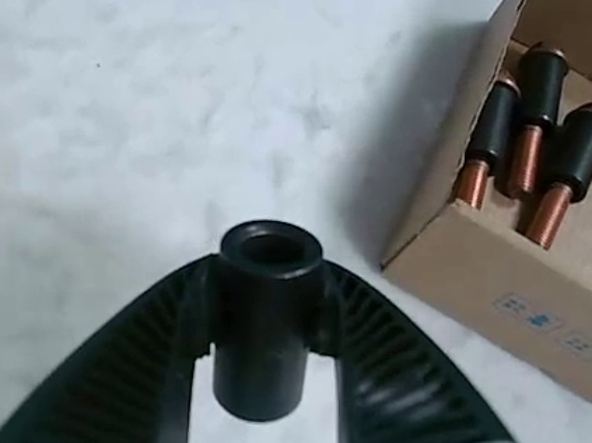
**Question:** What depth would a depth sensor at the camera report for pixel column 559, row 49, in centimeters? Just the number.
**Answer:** 25.7

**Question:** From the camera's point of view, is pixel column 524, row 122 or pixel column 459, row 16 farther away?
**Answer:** pixel column 459, row 16

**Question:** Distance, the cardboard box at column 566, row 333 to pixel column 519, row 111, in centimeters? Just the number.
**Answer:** 9.2

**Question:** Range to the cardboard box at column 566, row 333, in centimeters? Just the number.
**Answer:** 19.0

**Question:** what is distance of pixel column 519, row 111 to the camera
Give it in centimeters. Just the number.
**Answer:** 24.2

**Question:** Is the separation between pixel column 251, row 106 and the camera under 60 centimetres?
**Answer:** Yes

